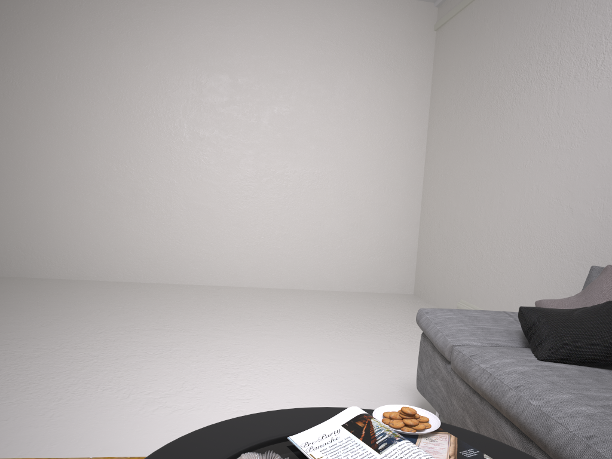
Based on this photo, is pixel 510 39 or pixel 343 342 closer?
pixel 343 342

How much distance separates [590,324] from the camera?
2.01 metres

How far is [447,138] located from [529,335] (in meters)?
3.48

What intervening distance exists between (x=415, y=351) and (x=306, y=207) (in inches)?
97.0

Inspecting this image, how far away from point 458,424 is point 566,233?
5.82ft

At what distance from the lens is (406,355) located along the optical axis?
11.6ft

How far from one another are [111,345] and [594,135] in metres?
3.17

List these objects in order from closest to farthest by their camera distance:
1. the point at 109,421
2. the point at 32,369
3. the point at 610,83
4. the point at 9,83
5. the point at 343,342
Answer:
the point at 109,421 → the point at 32,369 → the point at 610,83 → the point at 343,342 → the point at 9,83

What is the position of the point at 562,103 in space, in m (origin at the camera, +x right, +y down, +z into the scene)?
(1.53, -0.83, 3.44)

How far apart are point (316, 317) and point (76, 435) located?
253cm

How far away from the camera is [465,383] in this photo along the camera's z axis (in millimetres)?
2023

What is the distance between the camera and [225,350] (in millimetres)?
3335

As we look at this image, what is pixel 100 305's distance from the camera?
429 cm

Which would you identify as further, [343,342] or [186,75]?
[186,75]

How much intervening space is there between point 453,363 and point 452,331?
8.4 inches

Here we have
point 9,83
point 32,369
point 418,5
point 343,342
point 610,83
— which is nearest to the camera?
point 32,369

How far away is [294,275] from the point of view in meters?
5.72

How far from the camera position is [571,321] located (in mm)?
2047

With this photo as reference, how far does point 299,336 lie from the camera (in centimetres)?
381

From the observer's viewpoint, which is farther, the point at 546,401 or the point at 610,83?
the point at 610,83

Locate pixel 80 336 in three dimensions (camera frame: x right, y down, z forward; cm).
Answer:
(-159, 68, 341)

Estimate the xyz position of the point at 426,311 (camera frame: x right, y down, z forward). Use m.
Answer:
(0.47, 0.39, 2.52)

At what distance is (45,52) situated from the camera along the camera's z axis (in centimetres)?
514
